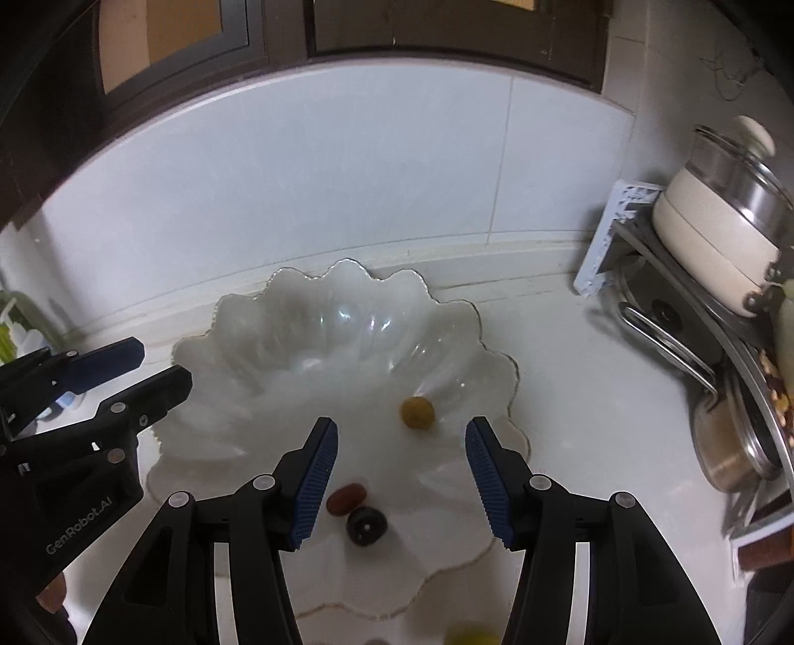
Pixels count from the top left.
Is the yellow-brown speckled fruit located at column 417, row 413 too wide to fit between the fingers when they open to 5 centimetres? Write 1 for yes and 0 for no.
0
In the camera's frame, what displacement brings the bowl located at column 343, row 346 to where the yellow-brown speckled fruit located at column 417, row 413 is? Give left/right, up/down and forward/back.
right 6.8 centimetres, down 5.1 centimetres and back 5.6 centimetres
